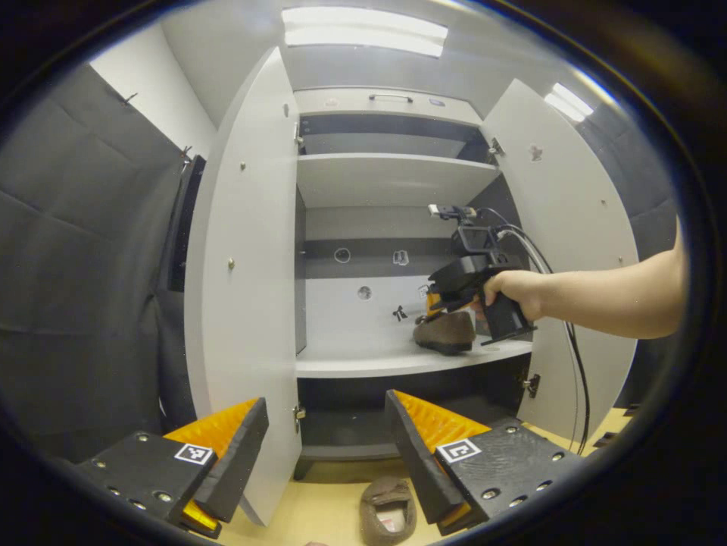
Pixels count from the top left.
The Euclidean distance from the point at (277, 274) to the tall white shoe cabinet at (390, 182) measures 419mm.
The camera is separated from the point at (280, 302) by 325mm.
The estimated depth of the tall white shoe cabinet at (390, 182) from the camera is 581mm.
From where the picture was taken, the point at (307, 243) is about 703mm away.
The direct distance between the point at (307, 243) and the point at (353, 161) works out to 317mm.
The camera's distance to the point at (277, 274) comes out to 317mm.
As for the point at (227, 370) and the point at (353, 161), the farther away is the point at (353, 161).
From where the picture was taken, the point at (321, 448) is about 358mm away.
